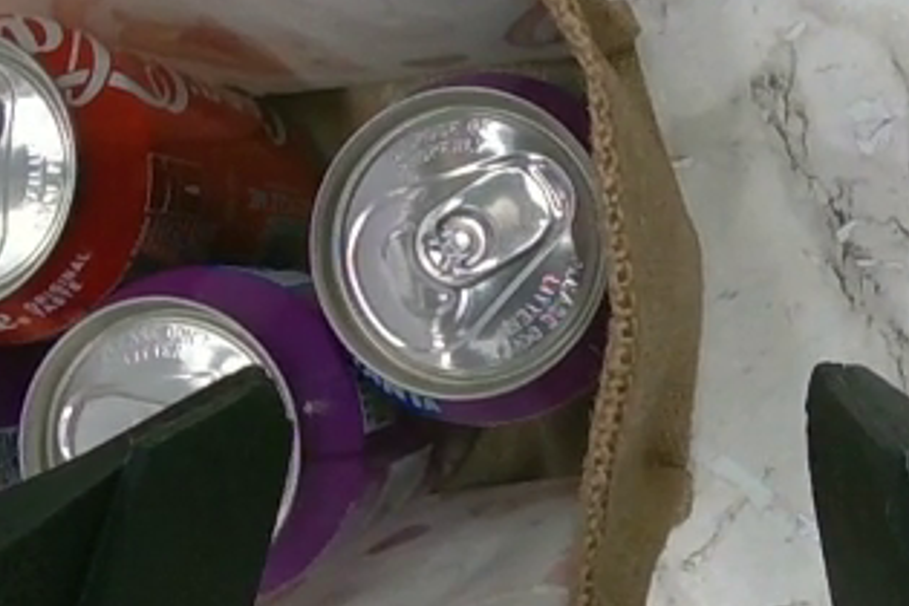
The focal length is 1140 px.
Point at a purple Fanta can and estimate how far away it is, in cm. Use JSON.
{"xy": [457, 214], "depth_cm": 19.5}
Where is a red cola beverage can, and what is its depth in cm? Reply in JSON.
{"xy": [7, 165], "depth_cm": 20.7}
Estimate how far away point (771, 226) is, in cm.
30.2
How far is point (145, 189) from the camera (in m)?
0.22
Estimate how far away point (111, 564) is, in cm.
9.5
